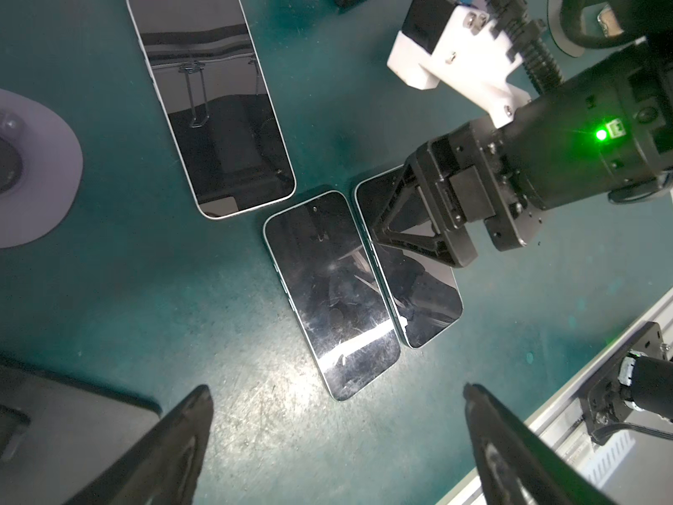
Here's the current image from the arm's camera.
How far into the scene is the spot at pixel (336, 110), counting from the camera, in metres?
0.237 m
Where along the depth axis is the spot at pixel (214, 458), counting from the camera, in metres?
0.195 m
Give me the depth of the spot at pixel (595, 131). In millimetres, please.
117 mm
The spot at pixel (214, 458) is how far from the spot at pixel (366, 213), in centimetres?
19.7 cm
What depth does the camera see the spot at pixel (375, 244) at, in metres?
0.240 m
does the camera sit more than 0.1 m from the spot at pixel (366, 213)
yes
